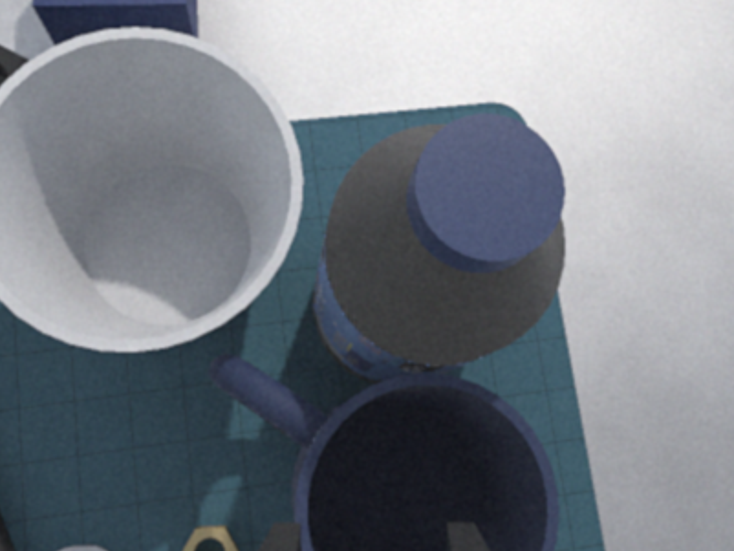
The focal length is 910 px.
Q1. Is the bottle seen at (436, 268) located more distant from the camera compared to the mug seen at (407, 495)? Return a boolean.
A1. false

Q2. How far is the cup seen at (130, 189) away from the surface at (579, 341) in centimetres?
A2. 17.2

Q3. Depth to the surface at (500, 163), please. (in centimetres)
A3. 17.8

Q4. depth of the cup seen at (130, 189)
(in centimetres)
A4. 32.4

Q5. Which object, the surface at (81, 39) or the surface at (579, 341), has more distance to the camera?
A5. surface at (579, 341)

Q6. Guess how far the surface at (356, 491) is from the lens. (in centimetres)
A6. 31.3

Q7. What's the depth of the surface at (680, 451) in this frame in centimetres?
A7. 33.2

